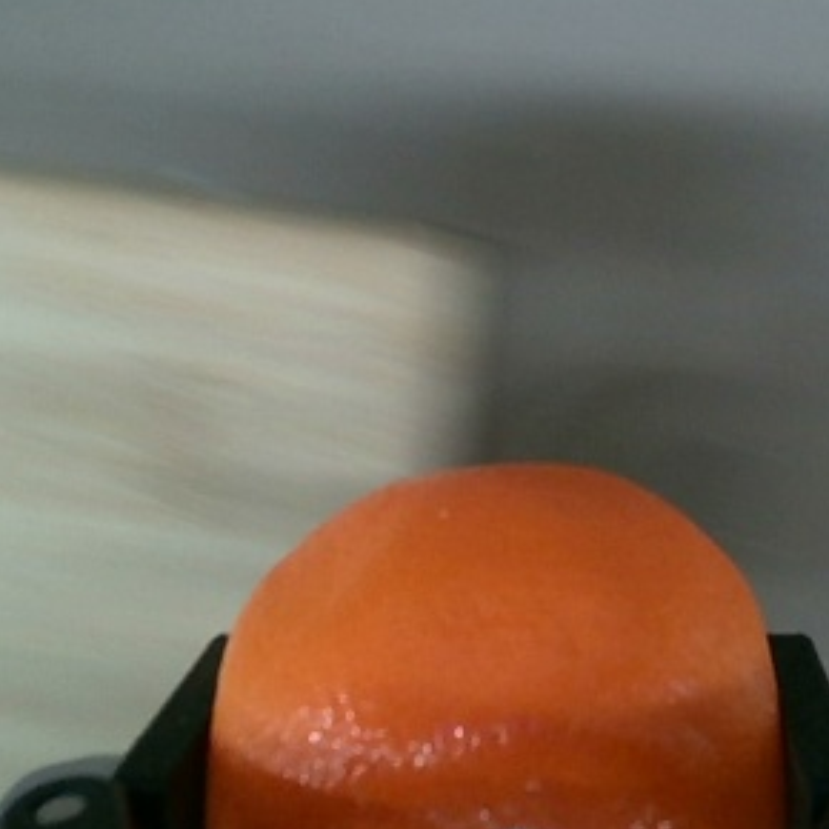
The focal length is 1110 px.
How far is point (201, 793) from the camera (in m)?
0.129
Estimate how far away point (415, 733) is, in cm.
12.4
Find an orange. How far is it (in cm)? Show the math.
Position in the image: (498, 718)
Edge pixels: (215, 700), (776, 700)
Size in pixels = 776 − 215 = 561 px
Real size ≈ 6.9 cm
Distance = focal length × real size / size in pixels = 1110 × 6.9 / 561 = 13.7 cm
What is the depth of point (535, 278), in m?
0.244
